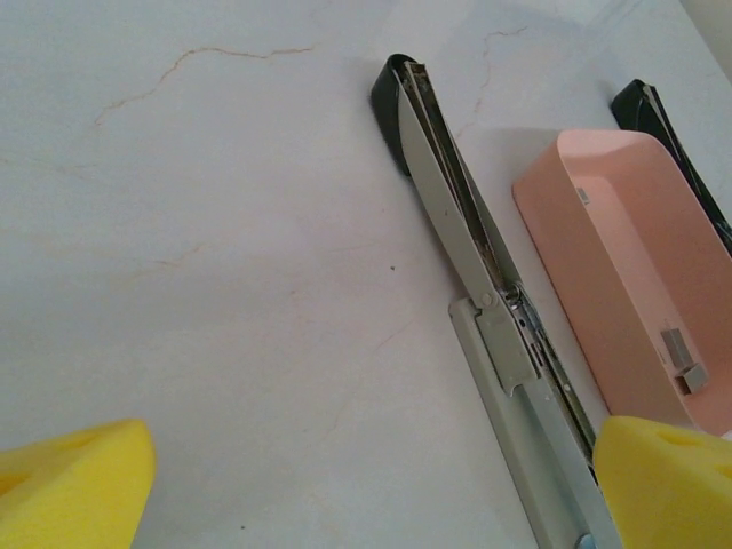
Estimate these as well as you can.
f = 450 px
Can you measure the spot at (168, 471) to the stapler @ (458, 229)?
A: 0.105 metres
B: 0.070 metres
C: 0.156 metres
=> C
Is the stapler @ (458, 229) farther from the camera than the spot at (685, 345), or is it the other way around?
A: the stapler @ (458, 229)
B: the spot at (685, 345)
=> B
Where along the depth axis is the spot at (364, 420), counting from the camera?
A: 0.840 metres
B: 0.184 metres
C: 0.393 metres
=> B
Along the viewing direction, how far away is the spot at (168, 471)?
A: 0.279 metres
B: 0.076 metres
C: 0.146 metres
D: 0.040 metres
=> C
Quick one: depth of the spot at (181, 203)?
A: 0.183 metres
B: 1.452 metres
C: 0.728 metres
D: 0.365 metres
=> A
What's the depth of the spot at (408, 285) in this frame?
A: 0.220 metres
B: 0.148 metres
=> A
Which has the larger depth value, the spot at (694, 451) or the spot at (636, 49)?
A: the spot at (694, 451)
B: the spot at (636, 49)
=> B
